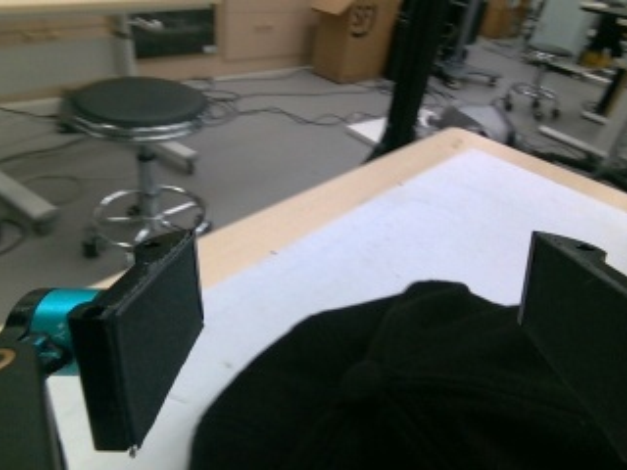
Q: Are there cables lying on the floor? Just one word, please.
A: Yes
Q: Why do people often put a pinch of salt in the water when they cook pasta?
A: It seasons the pasta as it cooks, so it tastes less bland.
Q: nearer the camera? the spot at pixel column 173, row 98 or the cap near column 414, row 390
Answer in JSON.
A: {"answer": "cap near column 414, row 390"}
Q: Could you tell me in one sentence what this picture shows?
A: A gripper's two black fingers are over a white-topped table with a black cap on it, in a room with wheeled stools, a cardboard box and cables on the floor.
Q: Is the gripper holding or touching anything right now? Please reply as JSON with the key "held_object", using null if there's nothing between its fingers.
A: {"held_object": null}
